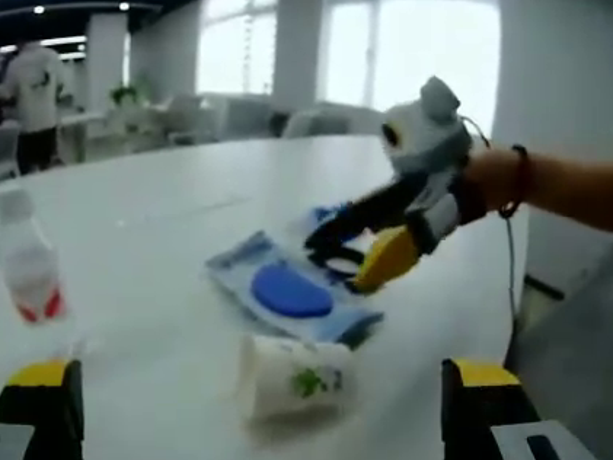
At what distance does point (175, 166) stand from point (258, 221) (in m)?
0.454

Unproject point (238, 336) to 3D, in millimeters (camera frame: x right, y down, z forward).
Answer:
(-67, 109, 295)

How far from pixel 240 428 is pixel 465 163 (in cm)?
28.6

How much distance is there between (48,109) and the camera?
1677 mm

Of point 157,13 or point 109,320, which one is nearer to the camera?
point 109,320

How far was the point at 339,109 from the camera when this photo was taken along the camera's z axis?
2.734 metres

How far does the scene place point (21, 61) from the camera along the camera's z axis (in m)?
1.323

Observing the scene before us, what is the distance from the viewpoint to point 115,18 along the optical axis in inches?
149.78

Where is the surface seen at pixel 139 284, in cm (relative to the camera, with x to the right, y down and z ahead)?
(-20.7, 6.9, 34.1)

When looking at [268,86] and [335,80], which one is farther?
[268,86]

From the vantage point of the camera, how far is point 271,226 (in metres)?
0.547

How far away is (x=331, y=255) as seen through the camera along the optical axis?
0.467 m

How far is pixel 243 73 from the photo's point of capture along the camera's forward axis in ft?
11.240

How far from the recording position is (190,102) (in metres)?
2.642

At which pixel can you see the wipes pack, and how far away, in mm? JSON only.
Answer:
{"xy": [291, 286], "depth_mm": 369}

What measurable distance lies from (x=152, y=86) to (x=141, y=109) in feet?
9.584

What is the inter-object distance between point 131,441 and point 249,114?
262.7 cm

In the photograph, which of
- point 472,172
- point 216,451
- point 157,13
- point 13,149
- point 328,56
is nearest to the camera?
point 216,451
